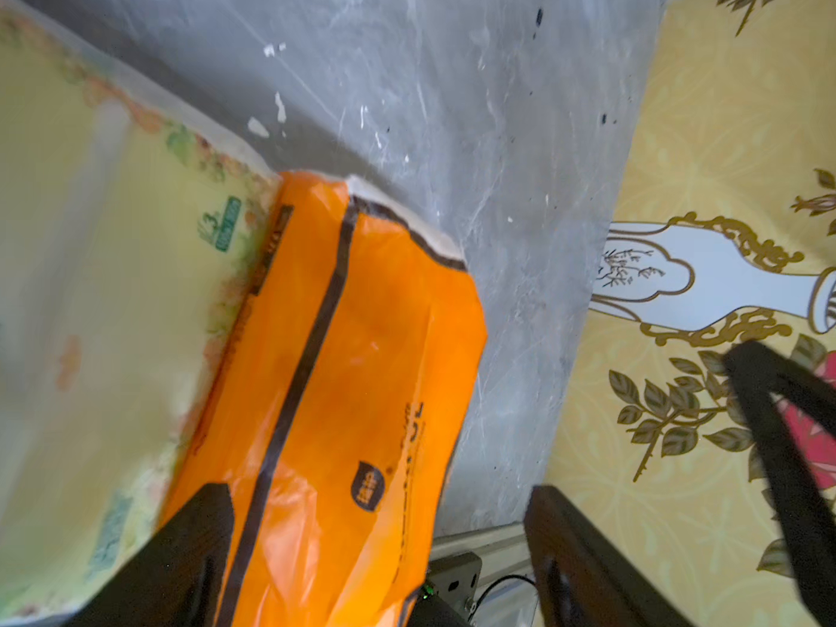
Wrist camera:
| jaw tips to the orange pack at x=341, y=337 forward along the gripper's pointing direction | 35 mm. |
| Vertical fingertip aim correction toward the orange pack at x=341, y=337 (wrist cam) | Up. |
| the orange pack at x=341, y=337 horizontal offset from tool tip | Left: 9 mm. |
